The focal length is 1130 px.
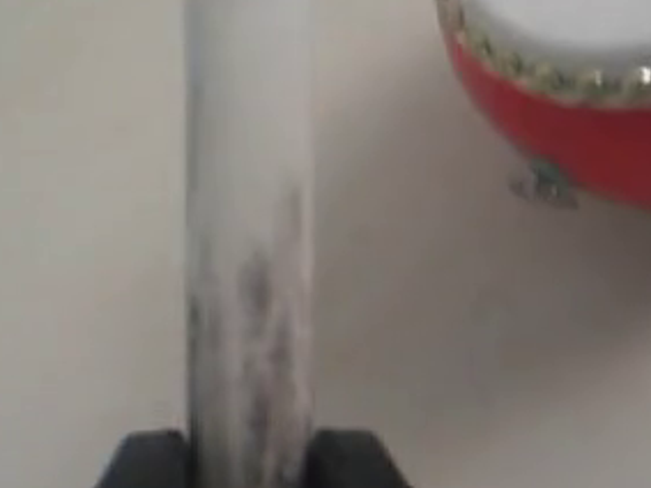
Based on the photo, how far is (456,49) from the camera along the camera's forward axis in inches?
12.72

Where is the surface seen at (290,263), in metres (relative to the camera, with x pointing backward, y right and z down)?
(-0.106, -0.003, 0.002)

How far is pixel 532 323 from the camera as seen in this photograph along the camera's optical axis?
14.88 inches

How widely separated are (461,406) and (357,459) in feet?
0.91

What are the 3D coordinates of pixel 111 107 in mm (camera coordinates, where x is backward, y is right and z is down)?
(-511, -98, -63)

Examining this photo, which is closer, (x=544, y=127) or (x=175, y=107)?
(x=544, y=127)

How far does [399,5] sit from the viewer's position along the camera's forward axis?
1.480 ft

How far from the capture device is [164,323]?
45.2cm

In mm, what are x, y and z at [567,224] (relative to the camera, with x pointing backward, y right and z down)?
(-384, 80, -7)

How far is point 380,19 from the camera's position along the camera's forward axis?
45.3cm

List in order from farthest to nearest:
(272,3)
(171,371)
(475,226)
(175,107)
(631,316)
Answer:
(175,107) > (171,371) > (475,226) > (631,316) > (272,3)

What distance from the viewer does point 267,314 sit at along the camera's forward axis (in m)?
0.10

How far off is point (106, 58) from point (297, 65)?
434 millimetres

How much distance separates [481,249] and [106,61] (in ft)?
0.72

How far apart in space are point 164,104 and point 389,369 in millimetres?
171

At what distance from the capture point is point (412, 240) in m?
0.41

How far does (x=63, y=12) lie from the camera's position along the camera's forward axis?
1.808ft

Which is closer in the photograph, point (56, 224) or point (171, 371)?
point (171, 371)

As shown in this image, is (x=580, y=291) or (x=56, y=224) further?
(x=56, y=224)

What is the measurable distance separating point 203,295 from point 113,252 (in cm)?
38.1

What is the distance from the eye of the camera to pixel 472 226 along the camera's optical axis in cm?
40.0

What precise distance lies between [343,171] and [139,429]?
128 mm

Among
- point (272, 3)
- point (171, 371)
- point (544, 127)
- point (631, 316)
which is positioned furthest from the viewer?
point (171, 371)
